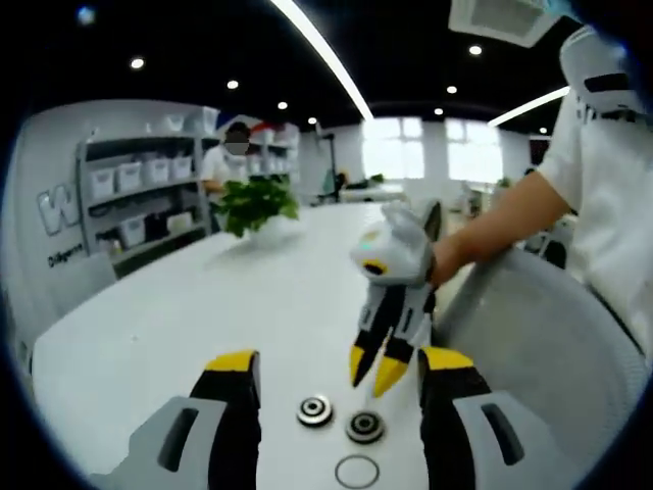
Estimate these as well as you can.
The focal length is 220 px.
Checking the surface at (381, 126) against the surface at (257, 134), the farther from the camera turns out to be the surface at (381, 126).
Looking at the surface at (176, 148) and the surface at (501, 155), the camera sits closer to the surface at (176, 148).
The surface at (377, 155) and the surface at (381, 126) sit about 0.76 metres from each other.
With the surface at (304, 417) set to zero depth, the surface at (256, 210) sits at 0.58 metres.
In camera coordinates, the surface at (377, 155) has a depth of 4.62 metres.
